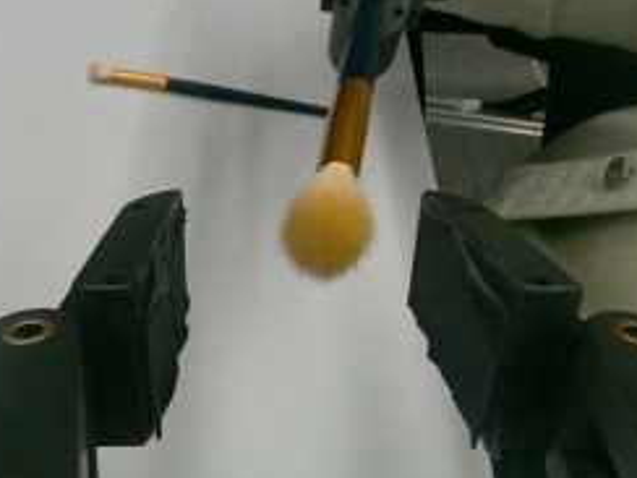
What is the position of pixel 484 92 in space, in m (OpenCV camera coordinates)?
(0.434, -0.386, 1.566)

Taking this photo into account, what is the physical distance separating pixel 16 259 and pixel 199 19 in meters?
0.222

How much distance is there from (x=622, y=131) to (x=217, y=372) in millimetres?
289

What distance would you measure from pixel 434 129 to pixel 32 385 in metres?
1.478

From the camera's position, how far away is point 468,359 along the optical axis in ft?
0.308

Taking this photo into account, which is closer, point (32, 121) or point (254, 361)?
point (254, 361)

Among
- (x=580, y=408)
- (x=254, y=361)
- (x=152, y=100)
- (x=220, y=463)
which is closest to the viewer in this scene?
(x=580, y=408)

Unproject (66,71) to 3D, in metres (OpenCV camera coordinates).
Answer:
(-0.155, -0.103, 0.338)

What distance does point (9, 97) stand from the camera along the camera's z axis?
316 millimetres

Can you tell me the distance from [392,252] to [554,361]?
21.0cm

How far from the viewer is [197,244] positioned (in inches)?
10.87

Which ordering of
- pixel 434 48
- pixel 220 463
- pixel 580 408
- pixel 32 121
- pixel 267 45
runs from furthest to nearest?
pixel 434 48 → pixel 267 45 → pixel 32 121 → pixel 220 463 → pixel 580 408

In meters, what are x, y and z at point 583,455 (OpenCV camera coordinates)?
(0.036, 0.029, 0.079)

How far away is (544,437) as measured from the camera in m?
0.089

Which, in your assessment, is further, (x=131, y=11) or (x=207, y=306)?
(x=131, y=11)

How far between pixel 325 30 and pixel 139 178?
18.8cm

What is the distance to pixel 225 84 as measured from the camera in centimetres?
35.3

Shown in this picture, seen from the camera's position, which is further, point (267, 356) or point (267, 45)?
point (267, 45)

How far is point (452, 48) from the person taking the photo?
1.670m

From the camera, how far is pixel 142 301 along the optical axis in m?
0.080

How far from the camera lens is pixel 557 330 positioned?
0.274 ft

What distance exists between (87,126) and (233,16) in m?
0.145

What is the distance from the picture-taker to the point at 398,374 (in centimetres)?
25.2
